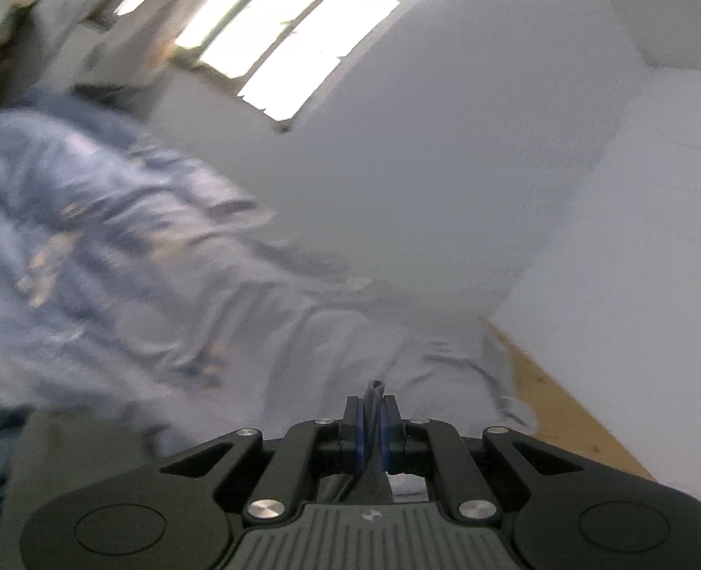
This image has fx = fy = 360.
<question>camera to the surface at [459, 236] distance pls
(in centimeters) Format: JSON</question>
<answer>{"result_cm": 135.9}</answer>
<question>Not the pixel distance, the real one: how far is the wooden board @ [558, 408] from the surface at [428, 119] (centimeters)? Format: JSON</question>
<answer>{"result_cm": 110.0}</answer>
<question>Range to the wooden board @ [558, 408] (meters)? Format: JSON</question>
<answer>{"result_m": 1.010}</answer>
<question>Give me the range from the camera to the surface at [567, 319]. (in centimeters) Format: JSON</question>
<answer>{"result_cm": 120.8}</answer>
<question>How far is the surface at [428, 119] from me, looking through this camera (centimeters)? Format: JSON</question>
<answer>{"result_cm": 117.1}</answer>
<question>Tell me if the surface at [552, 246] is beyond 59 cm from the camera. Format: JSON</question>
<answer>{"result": true}</answer>
